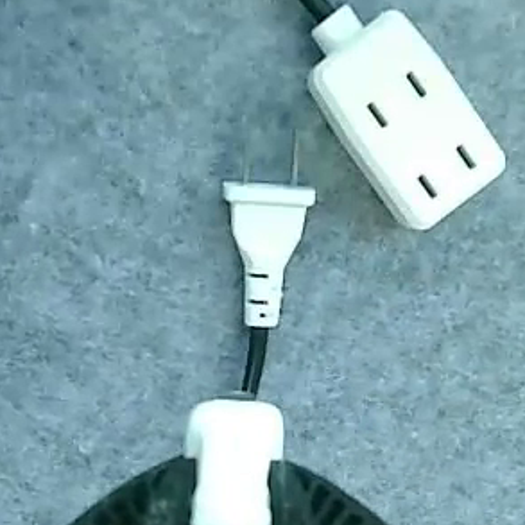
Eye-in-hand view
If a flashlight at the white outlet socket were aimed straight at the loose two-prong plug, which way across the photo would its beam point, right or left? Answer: Left
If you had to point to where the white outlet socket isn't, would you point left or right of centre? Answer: Left
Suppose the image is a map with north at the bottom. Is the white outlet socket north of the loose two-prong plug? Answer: No
